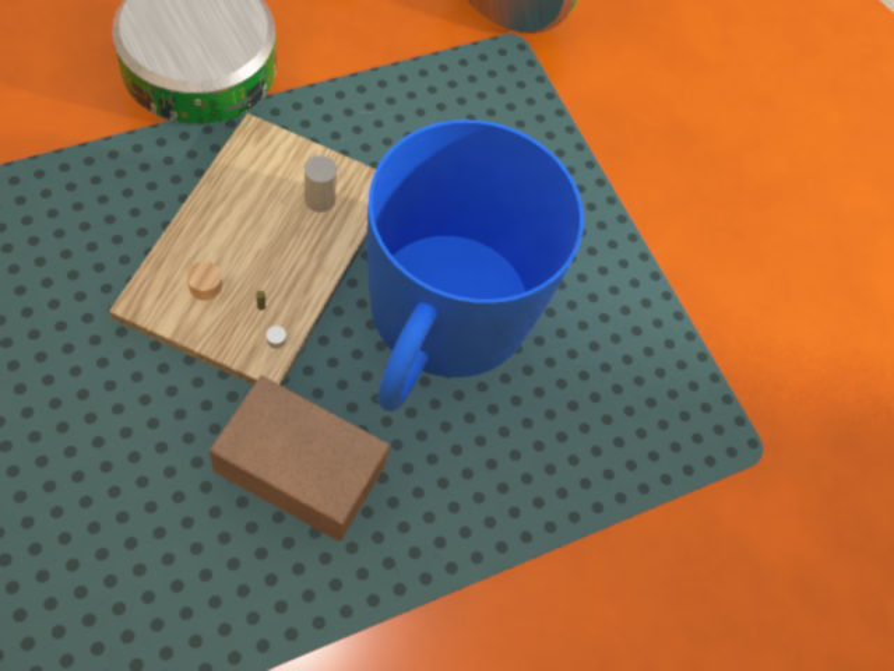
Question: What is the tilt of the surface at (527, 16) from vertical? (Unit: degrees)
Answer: 0°

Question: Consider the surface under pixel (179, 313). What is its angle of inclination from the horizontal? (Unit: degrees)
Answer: 0°

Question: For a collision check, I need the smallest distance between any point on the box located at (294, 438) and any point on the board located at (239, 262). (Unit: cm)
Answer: 0.5 centimeters

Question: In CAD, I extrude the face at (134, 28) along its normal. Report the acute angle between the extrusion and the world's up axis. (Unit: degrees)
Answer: 0°

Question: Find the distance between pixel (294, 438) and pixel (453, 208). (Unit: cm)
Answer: 14.9 centimeters

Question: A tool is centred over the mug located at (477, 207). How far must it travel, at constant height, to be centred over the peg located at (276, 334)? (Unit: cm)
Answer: 9.2 centimeters

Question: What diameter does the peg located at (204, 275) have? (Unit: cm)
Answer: 1.6 centimeters

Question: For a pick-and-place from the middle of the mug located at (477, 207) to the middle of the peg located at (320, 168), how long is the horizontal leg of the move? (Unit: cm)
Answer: 8.8 centimeters

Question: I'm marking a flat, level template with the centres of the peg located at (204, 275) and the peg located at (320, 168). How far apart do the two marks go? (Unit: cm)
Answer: 7.7 centimeters

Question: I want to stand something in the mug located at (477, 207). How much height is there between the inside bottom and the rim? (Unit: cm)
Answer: 8.7 centimeters

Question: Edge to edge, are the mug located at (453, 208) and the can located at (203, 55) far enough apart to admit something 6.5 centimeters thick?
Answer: yes

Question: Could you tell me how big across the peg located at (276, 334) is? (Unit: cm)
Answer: 0.9 centimeters

